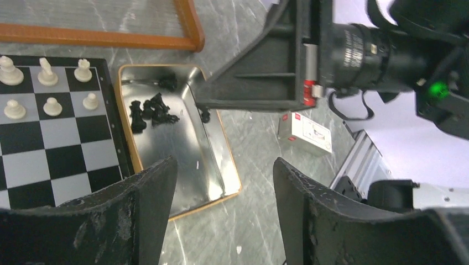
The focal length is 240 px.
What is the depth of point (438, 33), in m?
0.177
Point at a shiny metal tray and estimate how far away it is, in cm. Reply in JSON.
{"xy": [189, 140], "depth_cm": 34.9}
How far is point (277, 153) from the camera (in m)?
0.441
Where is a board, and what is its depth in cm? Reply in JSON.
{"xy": [66, 157], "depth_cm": 24.8}
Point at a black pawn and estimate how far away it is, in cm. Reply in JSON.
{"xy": [139, 124], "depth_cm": 30.3}
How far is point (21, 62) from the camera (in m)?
0.255
